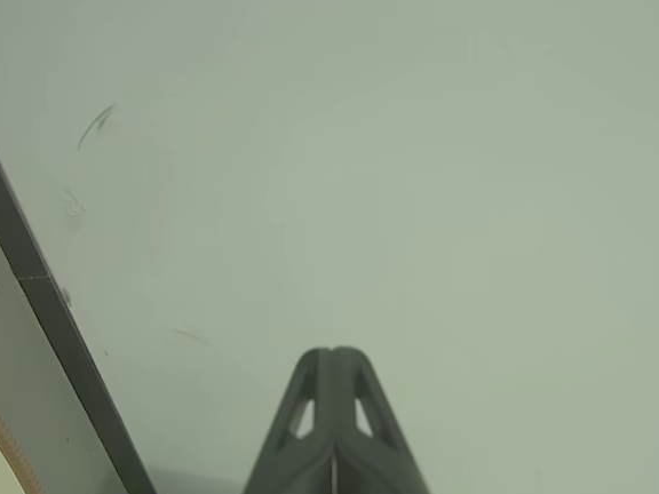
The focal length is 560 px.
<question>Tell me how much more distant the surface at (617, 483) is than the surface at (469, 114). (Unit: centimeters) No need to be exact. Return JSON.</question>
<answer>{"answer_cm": 12}</answer>
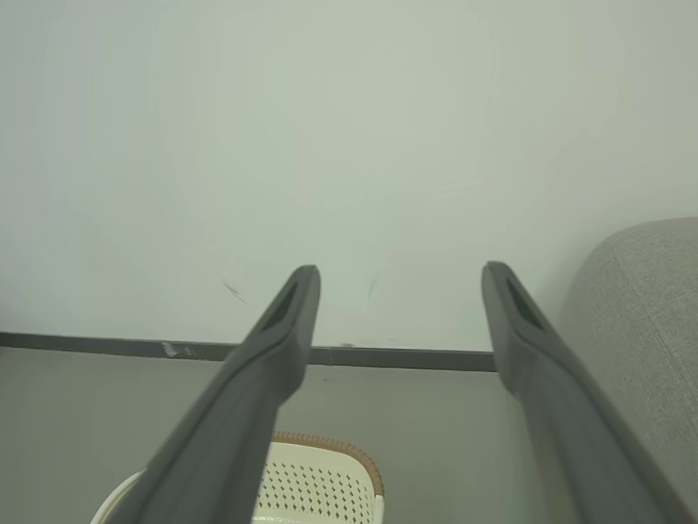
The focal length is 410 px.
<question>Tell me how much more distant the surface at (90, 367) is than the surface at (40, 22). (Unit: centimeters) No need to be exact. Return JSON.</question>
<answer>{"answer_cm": 39}</answer>
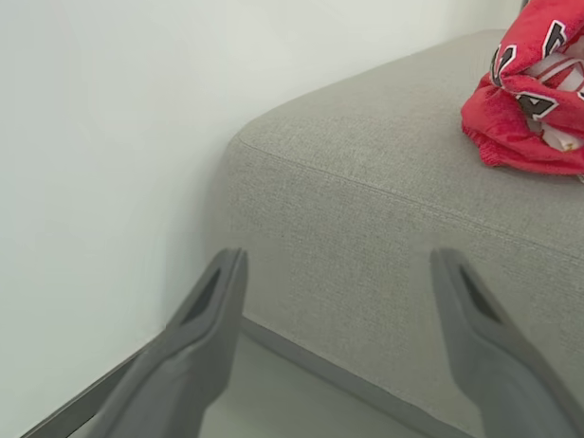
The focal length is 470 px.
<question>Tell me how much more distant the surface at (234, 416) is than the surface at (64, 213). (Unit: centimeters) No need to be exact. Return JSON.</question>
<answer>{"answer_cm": 13}</answer>
